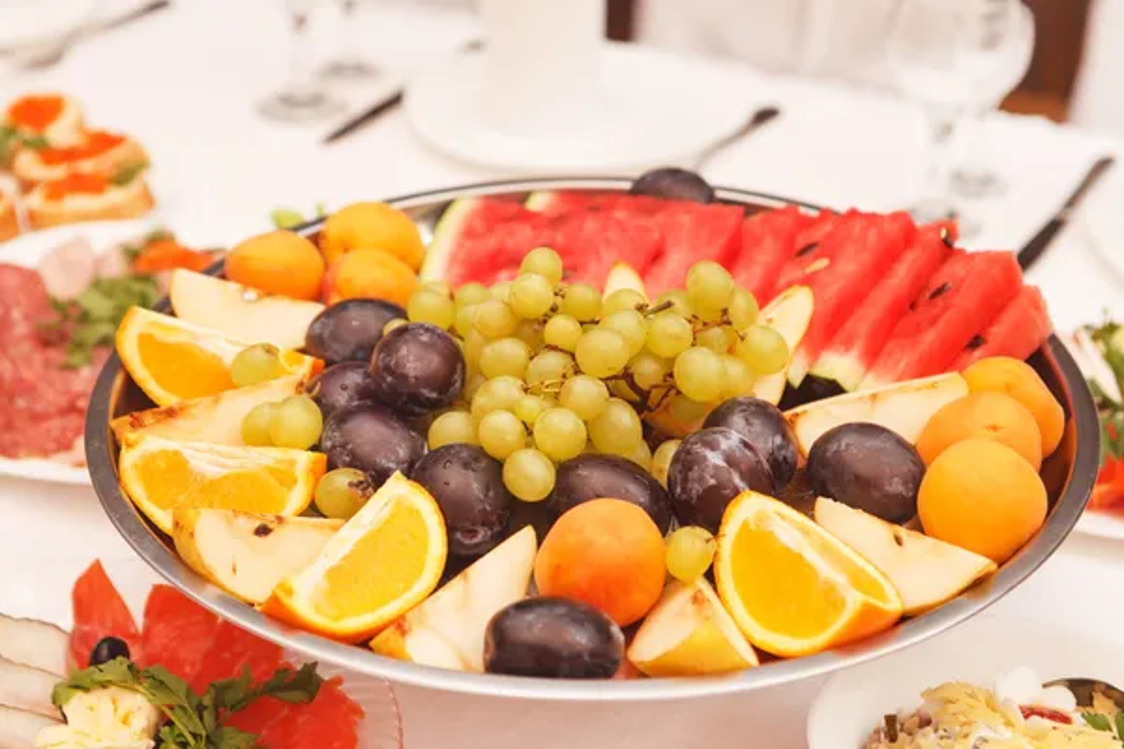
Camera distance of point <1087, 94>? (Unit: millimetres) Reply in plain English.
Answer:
I'd estimate 1341 mm.
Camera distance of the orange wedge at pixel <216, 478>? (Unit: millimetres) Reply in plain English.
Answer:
I'd estimate 652 mm.
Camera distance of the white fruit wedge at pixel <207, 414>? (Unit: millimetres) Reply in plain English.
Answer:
I'd estimate 691 mm.
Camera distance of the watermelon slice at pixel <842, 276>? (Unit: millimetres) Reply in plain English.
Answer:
I'd estimate 748 mm.
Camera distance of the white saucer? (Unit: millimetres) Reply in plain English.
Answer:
I'd estimate 1099 mm.
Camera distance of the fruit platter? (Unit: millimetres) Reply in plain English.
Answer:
I'd estimate 656 mm.
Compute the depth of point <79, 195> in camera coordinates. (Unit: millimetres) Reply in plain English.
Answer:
About 1009 mm from the camera.
